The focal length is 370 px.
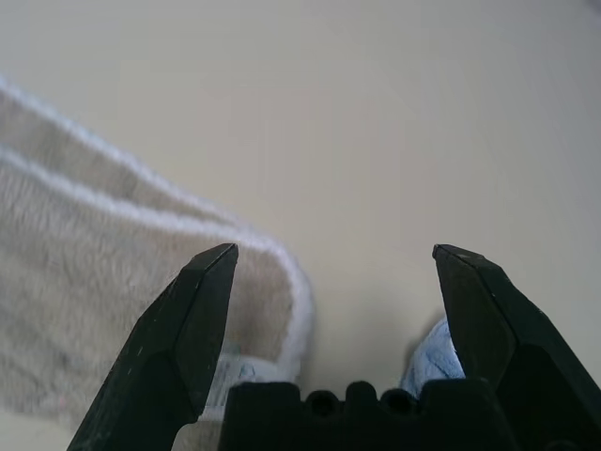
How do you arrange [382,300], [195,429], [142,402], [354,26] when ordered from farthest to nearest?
[354,26], [382,300], [195,429], [142,402]

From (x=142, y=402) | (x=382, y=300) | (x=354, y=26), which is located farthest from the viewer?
(x=354, y=26)

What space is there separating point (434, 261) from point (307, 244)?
9.5 cm

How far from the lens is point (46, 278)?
0.527 ft

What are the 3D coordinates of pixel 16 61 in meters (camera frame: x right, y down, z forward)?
(-0.152, -0.090, 0.200)

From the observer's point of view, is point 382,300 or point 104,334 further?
point 382,300

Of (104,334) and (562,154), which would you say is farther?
(562,154)

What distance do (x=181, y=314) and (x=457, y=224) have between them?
245 mm

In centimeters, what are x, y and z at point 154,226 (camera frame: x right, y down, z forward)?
(-7.2, 0.0, 18.9)

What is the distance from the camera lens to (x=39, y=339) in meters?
0.150

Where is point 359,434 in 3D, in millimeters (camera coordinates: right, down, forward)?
(10, 32, 57)

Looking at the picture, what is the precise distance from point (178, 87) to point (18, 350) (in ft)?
0.549

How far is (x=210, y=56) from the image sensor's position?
0.845 feet

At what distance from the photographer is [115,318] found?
0.538 feet

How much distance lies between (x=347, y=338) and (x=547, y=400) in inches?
5.37

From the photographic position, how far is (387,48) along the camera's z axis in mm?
352

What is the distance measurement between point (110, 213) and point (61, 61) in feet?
0.334

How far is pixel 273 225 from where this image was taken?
0.217 metres

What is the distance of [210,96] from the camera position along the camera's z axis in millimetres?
242

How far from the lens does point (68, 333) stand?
0.155 meters

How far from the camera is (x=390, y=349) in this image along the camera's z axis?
210 millimetres

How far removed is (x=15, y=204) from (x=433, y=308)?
23.4cm

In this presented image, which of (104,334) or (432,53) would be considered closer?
(104,334)
